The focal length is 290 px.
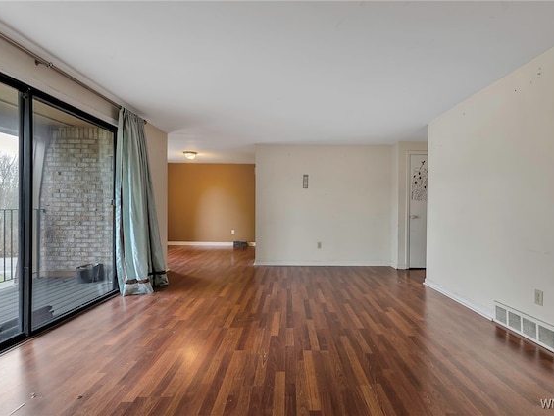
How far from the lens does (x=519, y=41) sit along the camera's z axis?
2.06m

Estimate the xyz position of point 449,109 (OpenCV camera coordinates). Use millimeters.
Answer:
(2142, -1221, 3498)

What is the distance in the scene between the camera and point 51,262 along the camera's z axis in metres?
3.16

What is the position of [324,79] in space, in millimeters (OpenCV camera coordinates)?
(450, -1215, 2716)

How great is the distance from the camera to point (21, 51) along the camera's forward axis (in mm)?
2302

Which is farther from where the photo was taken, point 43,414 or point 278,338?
point 278,338

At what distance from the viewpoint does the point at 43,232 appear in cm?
303

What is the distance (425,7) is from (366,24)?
35cm

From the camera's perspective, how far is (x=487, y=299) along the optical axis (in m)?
2.87

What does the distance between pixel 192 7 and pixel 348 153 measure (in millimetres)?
4280

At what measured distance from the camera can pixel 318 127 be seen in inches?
171

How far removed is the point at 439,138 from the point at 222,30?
3.13m

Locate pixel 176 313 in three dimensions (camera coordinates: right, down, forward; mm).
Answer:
(-1043, 1104, 3041)

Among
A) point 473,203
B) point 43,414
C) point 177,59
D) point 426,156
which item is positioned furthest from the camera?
point 426,156

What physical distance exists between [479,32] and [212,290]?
3778 mm

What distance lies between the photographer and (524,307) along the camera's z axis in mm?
2421

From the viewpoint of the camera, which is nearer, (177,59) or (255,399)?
(255,399)

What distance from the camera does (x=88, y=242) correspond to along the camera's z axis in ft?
11.8

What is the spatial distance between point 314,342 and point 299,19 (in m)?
2.37

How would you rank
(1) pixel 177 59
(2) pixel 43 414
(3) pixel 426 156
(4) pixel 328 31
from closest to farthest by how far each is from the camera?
(2) pixel 43 414
(4) pixel 328 31
(1) pixel 177 59
(3) pixel 426 156

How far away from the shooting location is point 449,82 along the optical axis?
9.04 ft

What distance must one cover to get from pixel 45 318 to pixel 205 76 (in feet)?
8.92

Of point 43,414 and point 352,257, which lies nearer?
point 43,414
